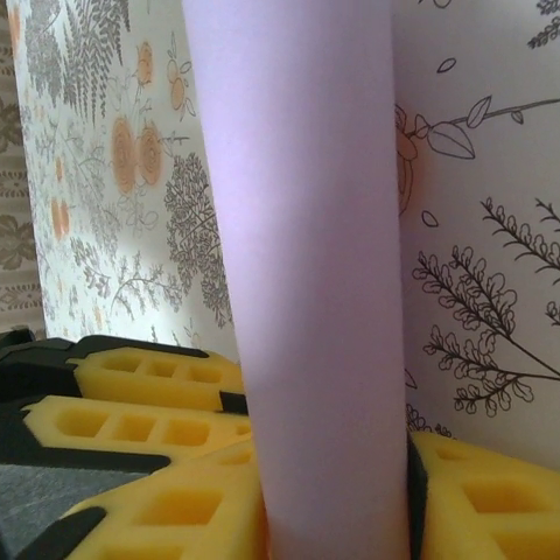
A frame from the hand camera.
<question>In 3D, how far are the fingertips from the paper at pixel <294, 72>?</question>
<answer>About 72 mm</answer>
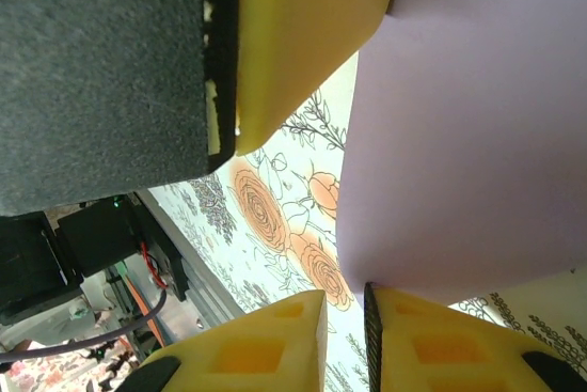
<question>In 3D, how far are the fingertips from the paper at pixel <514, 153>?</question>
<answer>About 50 mm</answer>
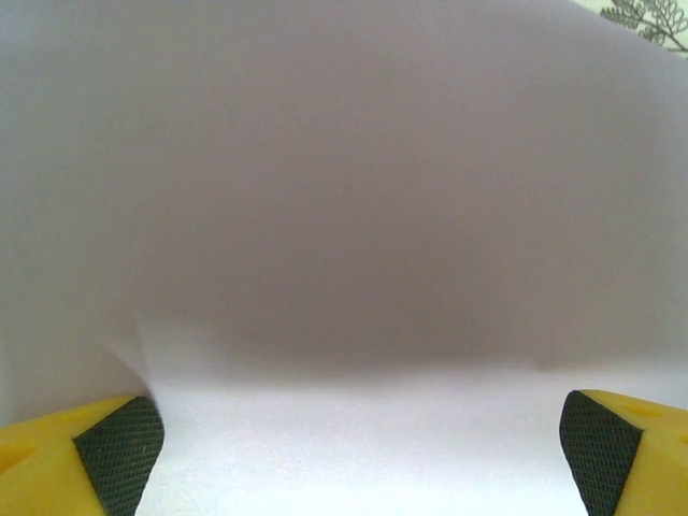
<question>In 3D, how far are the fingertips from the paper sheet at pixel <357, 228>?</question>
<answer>About 41 mm</answer>
